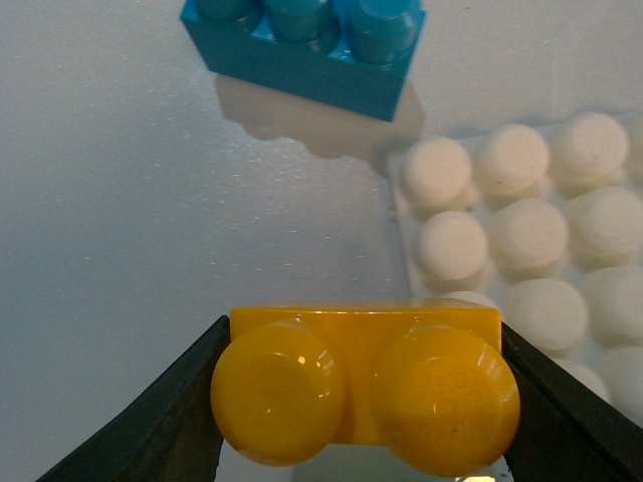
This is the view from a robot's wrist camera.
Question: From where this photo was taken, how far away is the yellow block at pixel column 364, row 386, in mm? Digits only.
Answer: 81

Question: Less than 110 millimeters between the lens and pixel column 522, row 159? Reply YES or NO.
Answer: NO

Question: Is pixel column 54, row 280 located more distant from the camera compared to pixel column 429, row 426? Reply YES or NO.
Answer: YES

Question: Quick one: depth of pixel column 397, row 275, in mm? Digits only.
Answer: 179

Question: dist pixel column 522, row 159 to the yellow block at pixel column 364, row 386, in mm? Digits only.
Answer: 122

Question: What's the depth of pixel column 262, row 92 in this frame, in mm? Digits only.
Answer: 197

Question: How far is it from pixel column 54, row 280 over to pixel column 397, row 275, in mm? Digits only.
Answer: 159

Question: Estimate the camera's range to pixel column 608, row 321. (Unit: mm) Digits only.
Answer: 149

